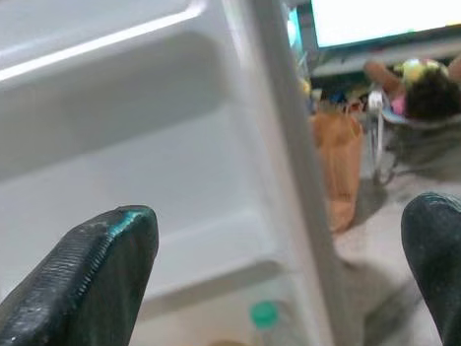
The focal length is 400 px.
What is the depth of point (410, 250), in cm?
10.1
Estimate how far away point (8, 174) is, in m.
0.35
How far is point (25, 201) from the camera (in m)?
0.37
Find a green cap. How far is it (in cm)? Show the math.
Position in the image: (263, 313)
Edge pixels: (250, 315), (278, 315)
Size in pixels = 278 - 250 = 28 px
Real size ~ 3.1 cm
Depth = focal length * real size / size in pixels = 400 * 3.1 / 28 = 44.3 cm
